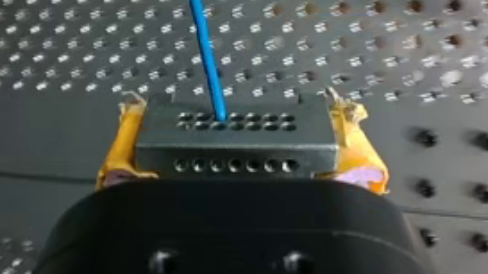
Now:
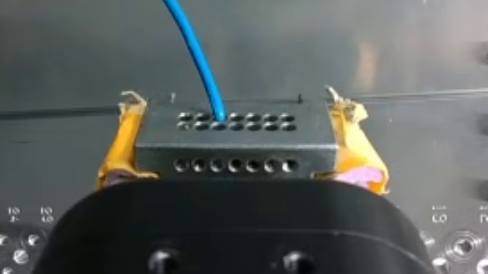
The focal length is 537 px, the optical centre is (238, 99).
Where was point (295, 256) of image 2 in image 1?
on the gripper
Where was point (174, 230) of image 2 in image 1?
on the gripper
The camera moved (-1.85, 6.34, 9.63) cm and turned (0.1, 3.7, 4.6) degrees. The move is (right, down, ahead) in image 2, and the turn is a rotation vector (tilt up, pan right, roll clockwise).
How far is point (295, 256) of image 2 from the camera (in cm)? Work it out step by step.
Same point in image 1: it moves with the camera, so can't triangulate
Depth ≈ 7.5 cm
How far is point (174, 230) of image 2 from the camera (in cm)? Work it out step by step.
Same point in image 1: it moves with the camera, so can't triangulate
Depth ≈ 7.8 cm
